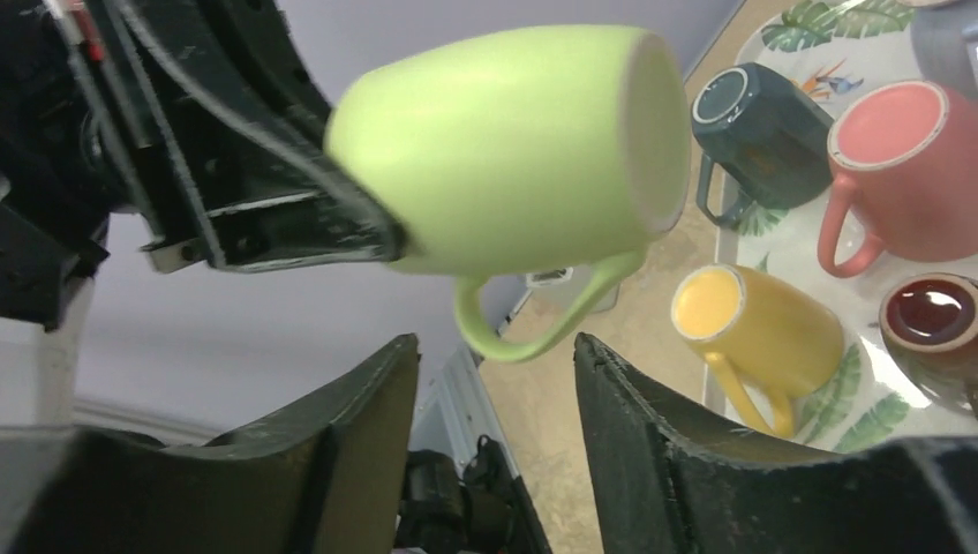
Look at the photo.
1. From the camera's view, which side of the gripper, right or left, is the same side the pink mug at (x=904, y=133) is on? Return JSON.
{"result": "right"}
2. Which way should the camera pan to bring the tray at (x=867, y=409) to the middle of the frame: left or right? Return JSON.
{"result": "right"}
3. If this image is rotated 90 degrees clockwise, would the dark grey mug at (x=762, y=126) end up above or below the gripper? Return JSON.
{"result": "below"}
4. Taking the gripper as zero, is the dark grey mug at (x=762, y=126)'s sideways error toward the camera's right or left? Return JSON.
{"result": "right"}
